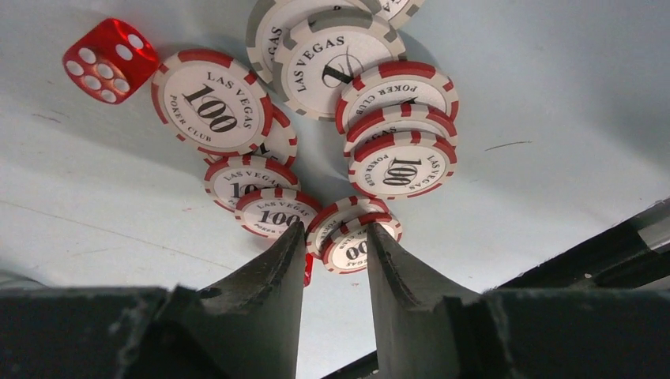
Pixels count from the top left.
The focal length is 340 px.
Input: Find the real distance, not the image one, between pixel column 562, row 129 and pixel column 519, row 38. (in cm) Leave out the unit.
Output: 4.1
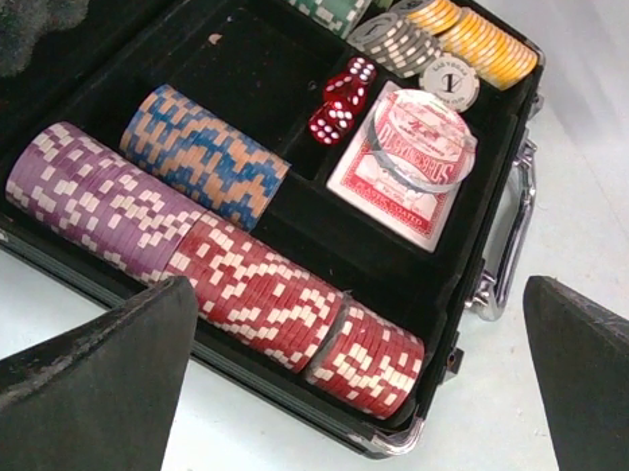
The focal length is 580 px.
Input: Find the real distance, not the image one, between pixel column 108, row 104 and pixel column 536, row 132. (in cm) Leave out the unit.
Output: 28.7
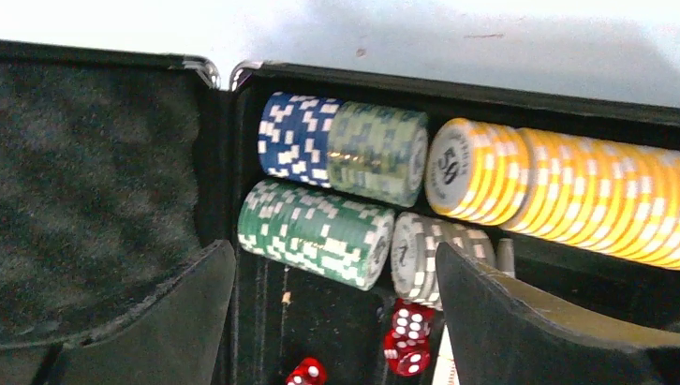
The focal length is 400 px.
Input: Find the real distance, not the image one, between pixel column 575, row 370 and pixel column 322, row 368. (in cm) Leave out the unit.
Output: 20.5
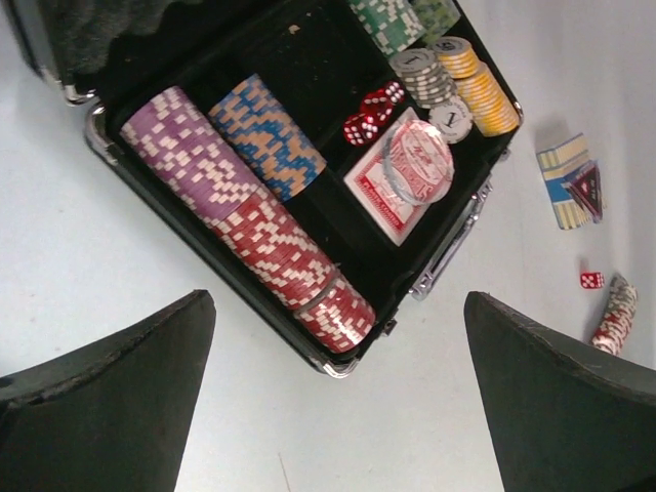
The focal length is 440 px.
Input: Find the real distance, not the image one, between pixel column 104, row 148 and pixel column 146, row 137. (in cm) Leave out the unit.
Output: 2.0
